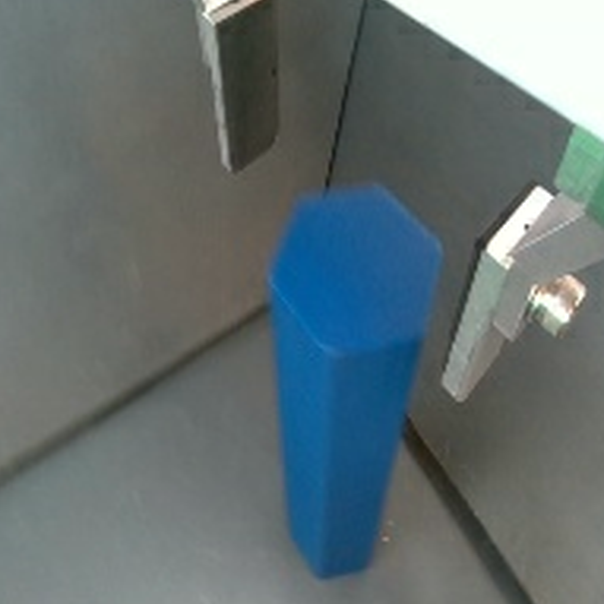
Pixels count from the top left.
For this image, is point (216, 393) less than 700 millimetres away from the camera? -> yep
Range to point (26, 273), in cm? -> In this image, the depth of point (26, 273) is roughly 26.3 centimetres.
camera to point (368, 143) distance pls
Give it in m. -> The depth of point (368, 143) is 0.313 metres.
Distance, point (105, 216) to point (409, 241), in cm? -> The Euclidean distance from point (105, 216) to point (409, 241) measures 19.2 centimetres.
